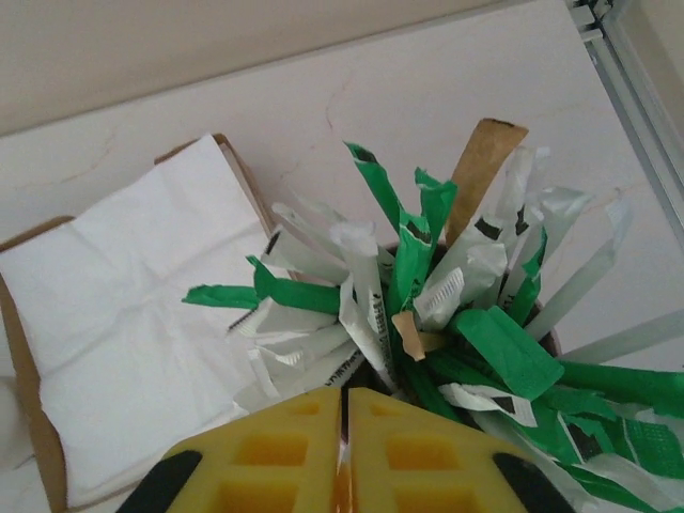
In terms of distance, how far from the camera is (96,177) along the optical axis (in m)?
0.398

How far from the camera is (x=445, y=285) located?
0.109 metres

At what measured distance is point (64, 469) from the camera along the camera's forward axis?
28.5 centimetres

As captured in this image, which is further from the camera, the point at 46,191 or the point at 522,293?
the point at 46,191

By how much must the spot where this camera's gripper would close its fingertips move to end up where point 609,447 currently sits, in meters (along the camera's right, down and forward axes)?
(0.064, 0.013, 0.007)

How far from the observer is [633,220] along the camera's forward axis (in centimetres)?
33.6

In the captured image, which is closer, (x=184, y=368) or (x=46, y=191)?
(x=184, y=368)

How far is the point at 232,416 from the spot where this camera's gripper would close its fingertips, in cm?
22.1

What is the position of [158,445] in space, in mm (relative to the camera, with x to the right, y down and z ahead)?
(-125, 130, 287)

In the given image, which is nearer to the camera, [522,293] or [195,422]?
[522,293]

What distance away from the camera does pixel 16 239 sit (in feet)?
1.068

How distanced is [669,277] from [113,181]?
0.484 meters

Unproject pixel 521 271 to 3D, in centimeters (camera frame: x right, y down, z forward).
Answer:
(5.1, 0.4, 11.7)

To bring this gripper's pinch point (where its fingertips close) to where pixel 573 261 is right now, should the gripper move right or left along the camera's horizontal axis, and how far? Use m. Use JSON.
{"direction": "right", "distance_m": 0.186}

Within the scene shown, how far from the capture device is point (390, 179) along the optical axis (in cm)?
36.7

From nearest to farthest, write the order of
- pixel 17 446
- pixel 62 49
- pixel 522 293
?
pixel 522 293, pixel 17 446, pixel 62 49

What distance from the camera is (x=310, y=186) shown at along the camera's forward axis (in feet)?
1.222

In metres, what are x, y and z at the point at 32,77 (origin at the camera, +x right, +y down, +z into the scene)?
(-0.287, -0.167, 0.388)

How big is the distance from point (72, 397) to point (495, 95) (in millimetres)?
420

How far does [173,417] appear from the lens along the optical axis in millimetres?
291

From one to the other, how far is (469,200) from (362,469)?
8.7cm

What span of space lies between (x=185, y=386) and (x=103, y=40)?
0.309 meters

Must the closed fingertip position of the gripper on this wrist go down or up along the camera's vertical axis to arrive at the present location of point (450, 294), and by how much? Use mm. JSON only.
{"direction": "up", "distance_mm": 24}

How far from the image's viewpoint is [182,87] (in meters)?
0.421

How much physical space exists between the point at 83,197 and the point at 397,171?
0.294m

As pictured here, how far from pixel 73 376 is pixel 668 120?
52.3 centimetres

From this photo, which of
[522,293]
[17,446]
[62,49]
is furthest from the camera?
[62,49]
